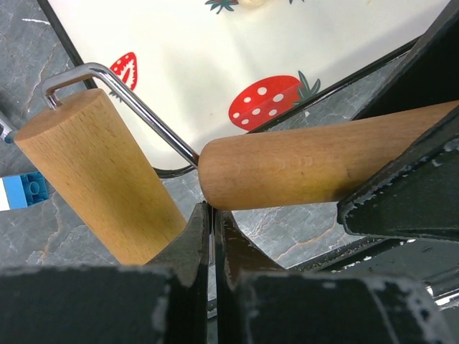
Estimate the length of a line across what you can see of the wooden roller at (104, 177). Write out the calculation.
Actual size ≈ 3.7 cm
Edges: (71, 206), (139, 148)
Apparent size = √((139 − 71)² + (206 − 148)²) = 89 px
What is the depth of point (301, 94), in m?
0.26
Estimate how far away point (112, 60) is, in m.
0.29
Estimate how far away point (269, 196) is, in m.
0.11
